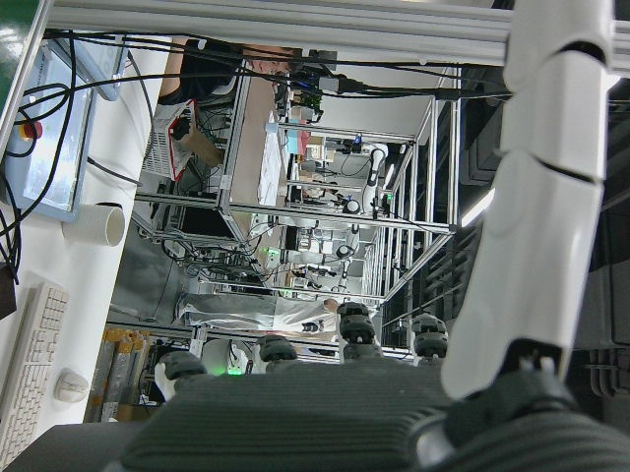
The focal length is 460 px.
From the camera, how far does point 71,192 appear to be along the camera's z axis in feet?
2.943

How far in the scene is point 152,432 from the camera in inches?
5.95

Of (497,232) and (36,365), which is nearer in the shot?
(497,232)

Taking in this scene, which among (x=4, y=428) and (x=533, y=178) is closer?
(x=533, y=178)

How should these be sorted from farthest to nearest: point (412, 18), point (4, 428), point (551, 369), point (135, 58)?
point (135, 58) → point (4, 428) → point (412, 18) → point (551, 369)

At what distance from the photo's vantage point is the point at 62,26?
565mm

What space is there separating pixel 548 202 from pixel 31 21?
1.388 ft

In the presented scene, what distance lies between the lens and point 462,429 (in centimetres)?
12.9

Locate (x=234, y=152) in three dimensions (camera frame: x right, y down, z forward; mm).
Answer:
(-422, -447, 2365)

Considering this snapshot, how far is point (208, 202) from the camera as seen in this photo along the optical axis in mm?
2291

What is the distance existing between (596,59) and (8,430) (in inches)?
37.76

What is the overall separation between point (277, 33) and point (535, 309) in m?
0.493

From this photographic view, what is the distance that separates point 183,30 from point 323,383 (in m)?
0.504

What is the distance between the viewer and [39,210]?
2.613 feet

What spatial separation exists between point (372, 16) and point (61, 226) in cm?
72.5

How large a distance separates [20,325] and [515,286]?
0.902m

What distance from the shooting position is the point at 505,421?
9.3cm

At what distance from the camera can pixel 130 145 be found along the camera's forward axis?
117.6cm

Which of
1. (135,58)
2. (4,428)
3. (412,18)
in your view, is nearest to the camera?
(412,18)

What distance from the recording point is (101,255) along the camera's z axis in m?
1.080

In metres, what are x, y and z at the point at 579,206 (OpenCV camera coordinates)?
(0.082, -0.010, 0.143)

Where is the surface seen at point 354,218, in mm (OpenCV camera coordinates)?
(195, -103, 2315)

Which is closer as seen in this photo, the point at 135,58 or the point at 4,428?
the point at 4,428
